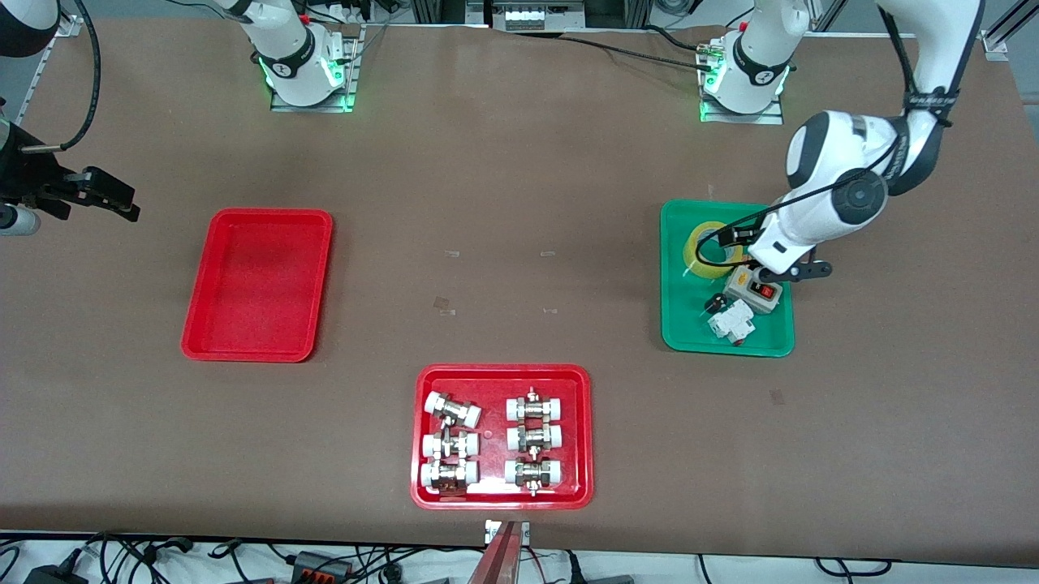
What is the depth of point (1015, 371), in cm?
106.0
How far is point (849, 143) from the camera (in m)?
0.685
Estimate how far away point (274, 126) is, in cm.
125.2
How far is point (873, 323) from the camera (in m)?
1.098
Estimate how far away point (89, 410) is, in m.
1.039
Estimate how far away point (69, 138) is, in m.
1.253
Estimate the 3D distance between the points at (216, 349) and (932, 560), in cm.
142.1
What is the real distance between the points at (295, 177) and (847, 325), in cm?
124.2
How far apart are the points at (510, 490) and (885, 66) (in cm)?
135.0
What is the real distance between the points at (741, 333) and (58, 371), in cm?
137.0
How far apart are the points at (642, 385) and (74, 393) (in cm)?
112.8
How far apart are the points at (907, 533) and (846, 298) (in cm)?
45.4
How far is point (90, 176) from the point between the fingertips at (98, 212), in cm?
11.8
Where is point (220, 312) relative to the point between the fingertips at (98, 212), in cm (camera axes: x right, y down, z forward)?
-6.3, 14.9, 39.7
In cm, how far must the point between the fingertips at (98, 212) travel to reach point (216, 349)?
43.9
